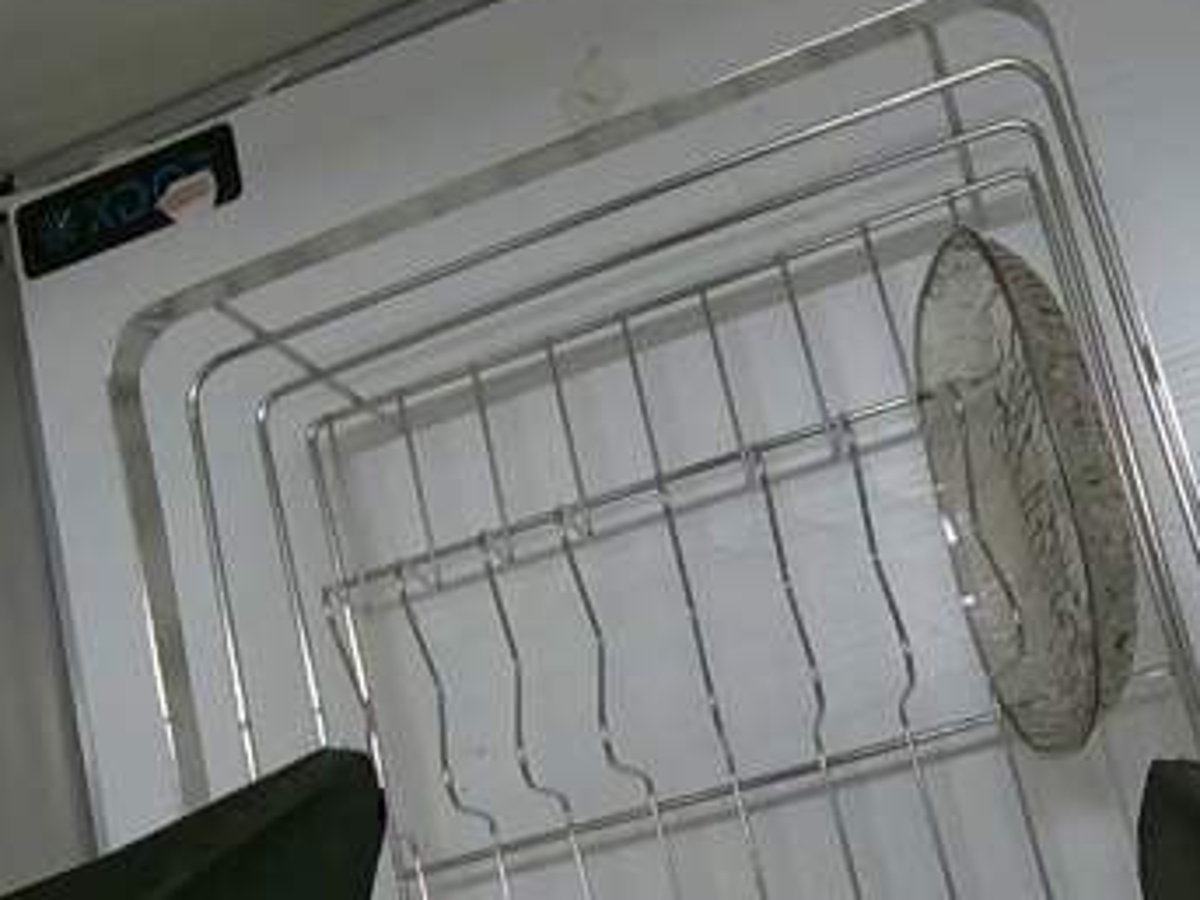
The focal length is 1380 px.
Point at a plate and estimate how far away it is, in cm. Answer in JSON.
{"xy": [1023, 471], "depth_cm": 33.3}
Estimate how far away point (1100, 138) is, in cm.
46.7
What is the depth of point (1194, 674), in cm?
44.4
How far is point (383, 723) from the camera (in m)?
0.514
